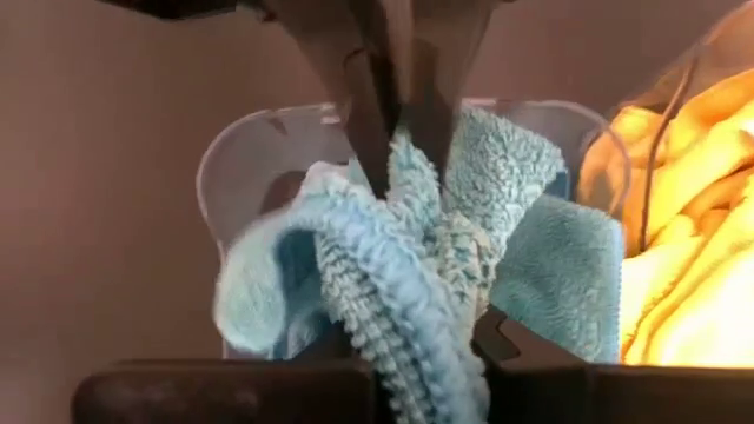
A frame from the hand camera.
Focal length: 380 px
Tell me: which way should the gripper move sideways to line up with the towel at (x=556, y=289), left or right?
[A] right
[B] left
A
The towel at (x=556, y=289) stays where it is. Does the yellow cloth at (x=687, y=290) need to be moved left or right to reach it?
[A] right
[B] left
B
